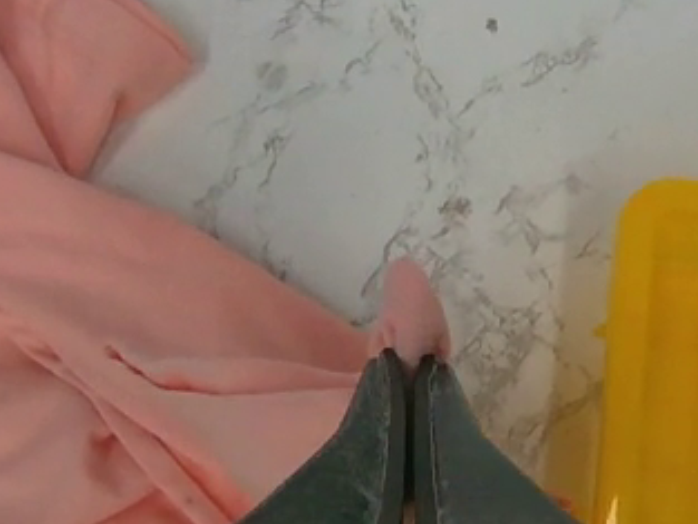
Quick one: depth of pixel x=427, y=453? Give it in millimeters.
102 millimeters.
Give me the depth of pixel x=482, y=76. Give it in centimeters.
36.9 centimeters.
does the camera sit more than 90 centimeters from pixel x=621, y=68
No.
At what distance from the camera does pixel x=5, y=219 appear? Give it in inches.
13.6 inches.
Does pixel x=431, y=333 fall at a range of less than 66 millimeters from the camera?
No.
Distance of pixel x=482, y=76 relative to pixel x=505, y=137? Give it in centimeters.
2.8 centimeters.
